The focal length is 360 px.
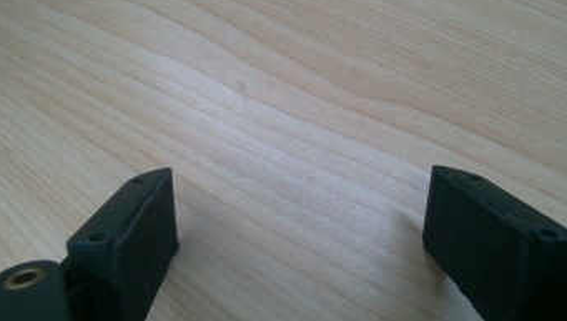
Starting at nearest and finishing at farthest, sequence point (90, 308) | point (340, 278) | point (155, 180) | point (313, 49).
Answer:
1. point (90, 308)
2. point (155, 180)
3. point (340, 278)
4. point (313, 49)

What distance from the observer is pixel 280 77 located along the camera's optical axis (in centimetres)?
13.6

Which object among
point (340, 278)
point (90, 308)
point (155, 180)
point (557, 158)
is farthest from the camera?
point (557, 158)

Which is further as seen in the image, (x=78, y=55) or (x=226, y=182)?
(x=78, y=55)

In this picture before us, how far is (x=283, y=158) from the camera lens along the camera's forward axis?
0.389 feet

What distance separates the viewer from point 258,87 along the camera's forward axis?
0.439 ft

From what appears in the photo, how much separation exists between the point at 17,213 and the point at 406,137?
0.415 feet

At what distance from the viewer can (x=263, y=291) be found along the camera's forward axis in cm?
9.7

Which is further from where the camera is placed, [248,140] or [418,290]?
[248,140]

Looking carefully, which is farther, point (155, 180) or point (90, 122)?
point (90, 122)

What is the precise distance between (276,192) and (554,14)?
0.476ft

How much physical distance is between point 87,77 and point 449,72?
138 millimetres

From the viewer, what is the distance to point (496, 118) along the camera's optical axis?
129 millimetres

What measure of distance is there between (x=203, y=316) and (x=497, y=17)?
0.164m

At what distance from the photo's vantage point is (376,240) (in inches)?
4.15

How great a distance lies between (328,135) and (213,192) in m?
0.043

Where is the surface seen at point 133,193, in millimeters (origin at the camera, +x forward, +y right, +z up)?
(73, -31, -7)

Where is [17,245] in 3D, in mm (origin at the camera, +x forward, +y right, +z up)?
(102, -78, -25)

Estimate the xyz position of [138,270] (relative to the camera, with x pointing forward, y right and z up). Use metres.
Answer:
(0.066, -0.027, -0.020)

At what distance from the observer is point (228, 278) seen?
0.099m

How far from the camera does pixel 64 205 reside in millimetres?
108

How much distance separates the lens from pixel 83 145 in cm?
11.9
